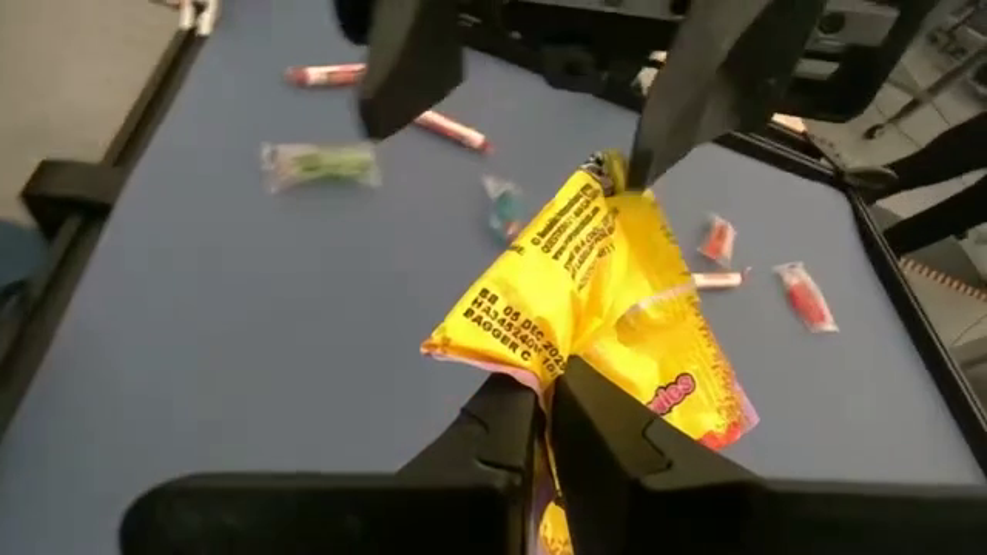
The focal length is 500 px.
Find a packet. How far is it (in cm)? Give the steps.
Pixel: (296, 162)
Edges: (262, 168), (377, 168)
Apparent size = 377 - 262 = 115 px
Real size ≈ 7.2 cm
Depth = focal length × real size / apparent size = 500 × 7.2 / 115 = 31.3 cm
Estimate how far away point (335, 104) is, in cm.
36.6
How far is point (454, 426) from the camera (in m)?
0.069
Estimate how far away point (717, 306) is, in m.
0.427
